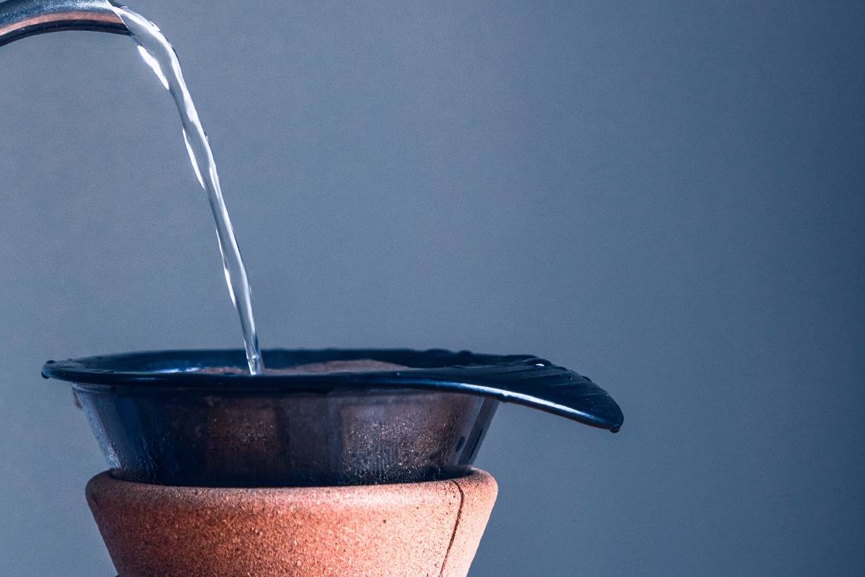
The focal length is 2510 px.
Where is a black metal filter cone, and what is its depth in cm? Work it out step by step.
Pixel: (311, 412)
Edges: (88, 416), (615, 403)
Apparent span = √((615 − 88)² + (416 − 403)²) = 527 px
Physical span ≈ 12.5 cm
Distance = focal length × physical span / apparent span = 2510 × 12.5 / 527 = 59.5 cm
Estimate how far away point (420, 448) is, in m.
0.604
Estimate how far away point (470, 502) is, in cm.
60.9
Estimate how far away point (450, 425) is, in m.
0.607
